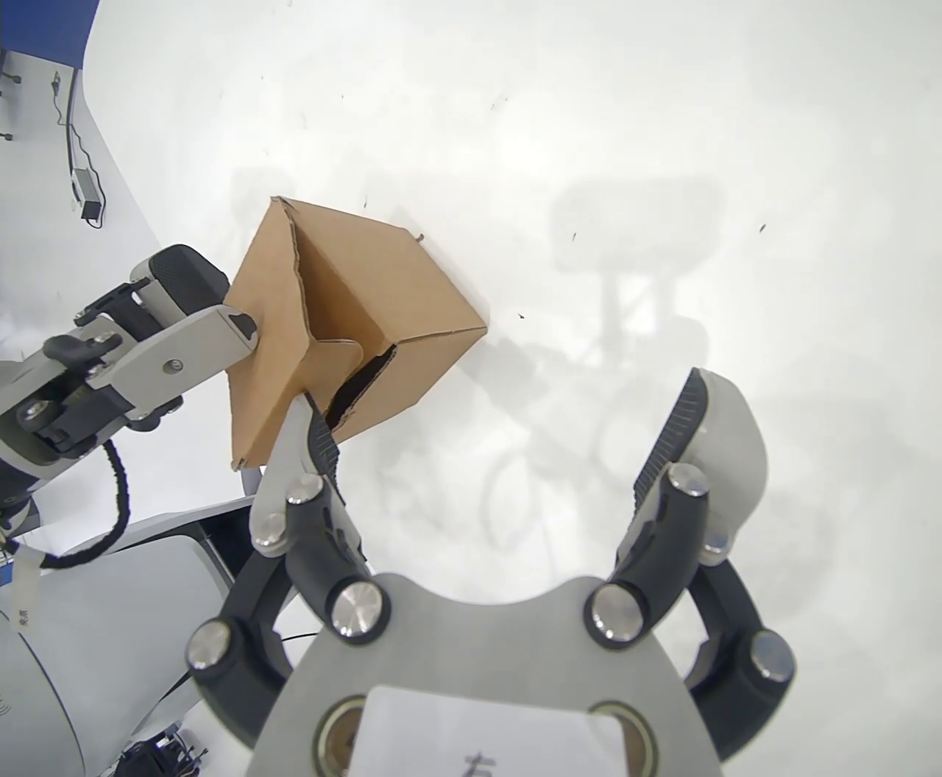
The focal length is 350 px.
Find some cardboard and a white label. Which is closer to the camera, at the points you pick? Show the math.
Cardboard: at (361, 322), depth ≈ 12.4 cm
White label: at (410, 732), depth ≈ 4.1 cm
Comparison: 4.1 < 12.4
Closer: white label
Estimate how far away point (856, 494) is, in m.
0.142
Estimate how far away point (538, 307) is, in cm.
17.9
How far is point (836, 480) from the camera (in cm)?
14.4
